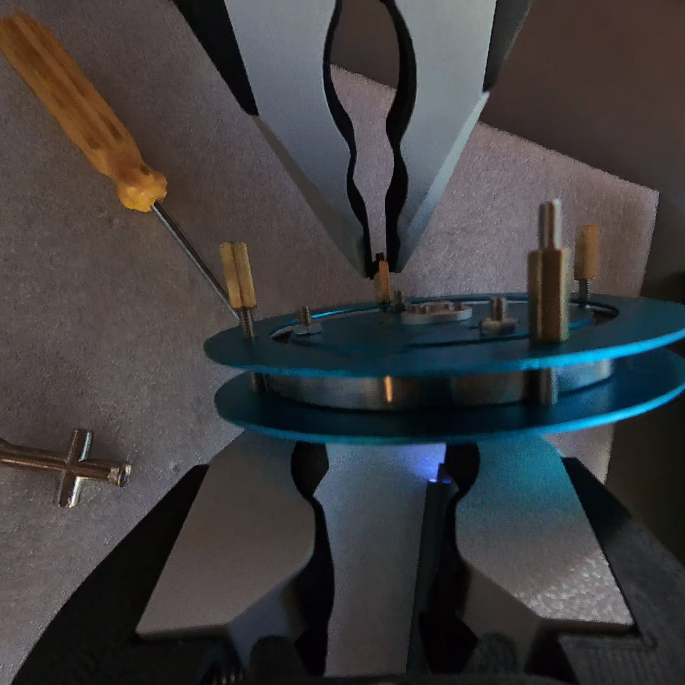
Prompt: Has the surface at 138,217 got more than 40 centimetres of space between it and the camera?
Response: Nope.

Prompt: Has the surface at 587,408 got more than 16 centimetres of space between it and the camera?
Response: Nope.

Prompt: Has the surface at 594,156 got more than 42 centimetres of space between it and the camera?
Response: Nope.

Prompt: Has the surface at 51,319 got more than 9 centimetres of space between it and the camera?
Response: Yep.

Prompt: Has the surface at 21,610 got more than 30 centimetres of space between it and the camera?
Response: Nope.

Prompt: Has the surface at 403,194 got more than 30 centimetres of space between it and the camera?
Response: Nope.

